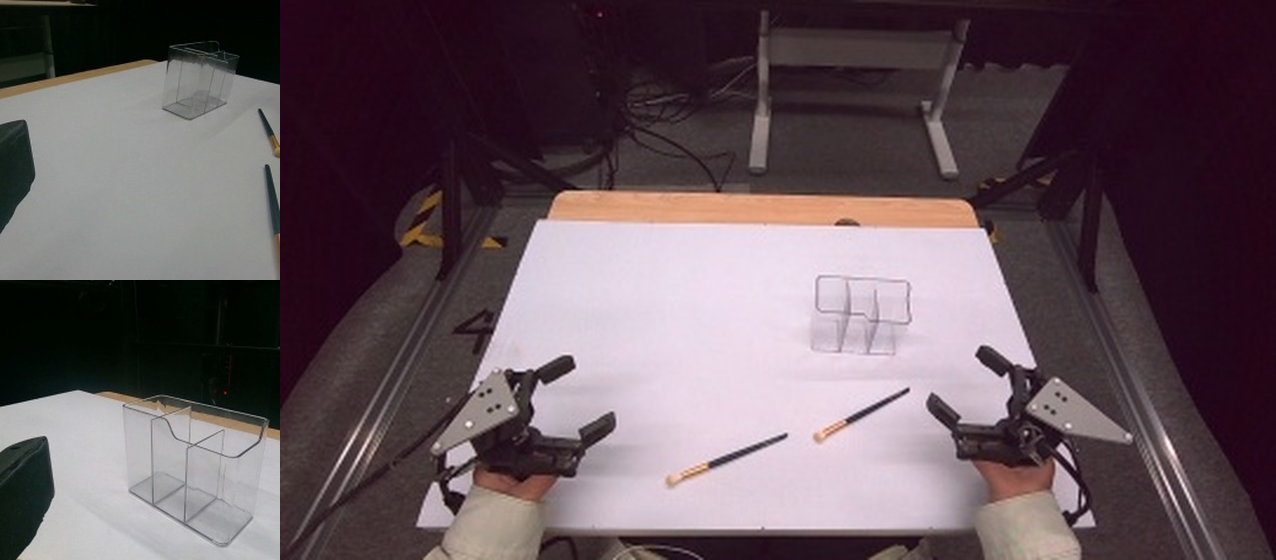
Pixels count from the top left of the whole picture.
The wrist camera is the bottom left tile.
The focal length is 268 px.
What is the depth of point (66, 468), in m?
0.352
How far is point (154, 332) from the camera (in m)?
1.685
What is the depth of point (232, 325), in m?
1.864
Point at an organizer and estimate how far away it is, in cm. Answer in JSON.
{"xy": [195, 464], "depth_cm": 21.9}
